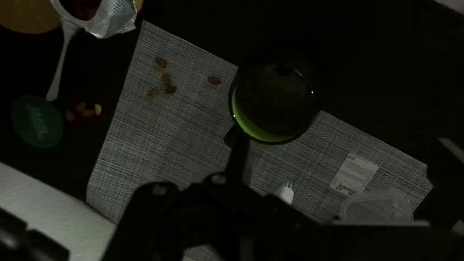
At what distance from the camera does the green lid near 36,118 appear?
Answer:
20.4 in
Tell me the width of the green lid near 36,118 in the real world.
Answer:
3.5 in
